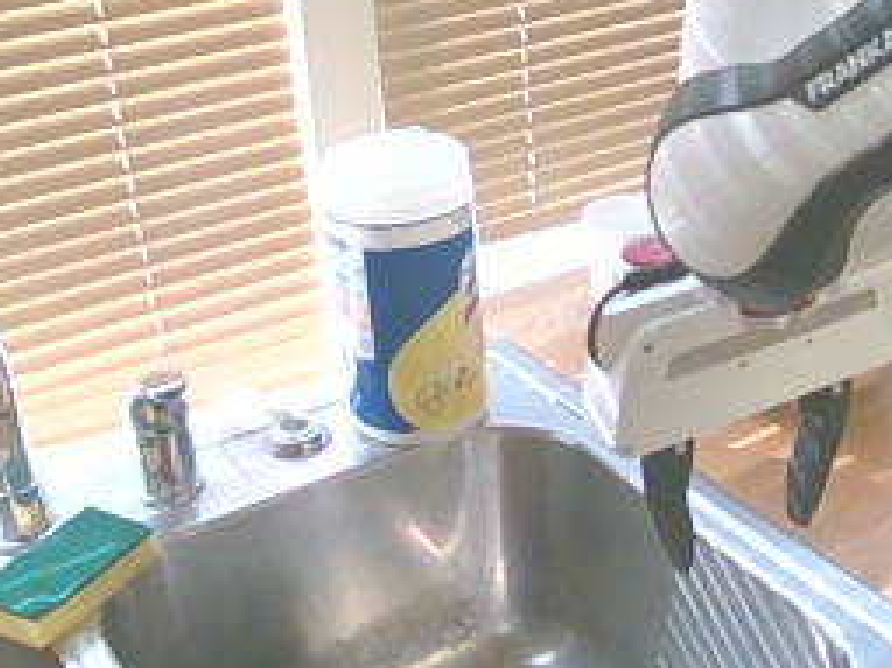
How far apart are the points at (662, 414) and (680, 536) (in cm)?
9.0
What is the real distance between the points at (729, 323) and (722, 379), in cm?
3.2
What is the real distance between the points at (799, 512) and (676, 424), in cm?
14.5
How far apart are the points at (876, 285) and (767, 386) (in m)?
0.083
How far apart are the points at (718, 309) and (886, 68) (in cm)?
23.9
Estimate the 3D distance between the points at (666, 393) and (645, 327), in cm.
4.3
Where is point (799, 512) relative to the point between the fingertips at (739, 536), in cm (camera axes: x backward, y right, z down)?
-1.3, 3.7, -1.1
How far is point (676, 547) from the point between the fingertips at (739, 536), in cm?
5.2
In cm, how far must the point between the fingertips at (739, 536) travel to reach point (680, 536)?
5.9
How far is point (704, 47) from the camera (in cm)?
64.4
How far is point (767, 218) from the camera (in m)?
0.523
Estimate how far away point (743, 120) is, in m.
0.524
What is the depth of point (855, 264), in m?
0.551
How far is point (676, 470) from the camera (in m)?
0.727
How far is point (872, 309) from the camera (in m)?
0.747
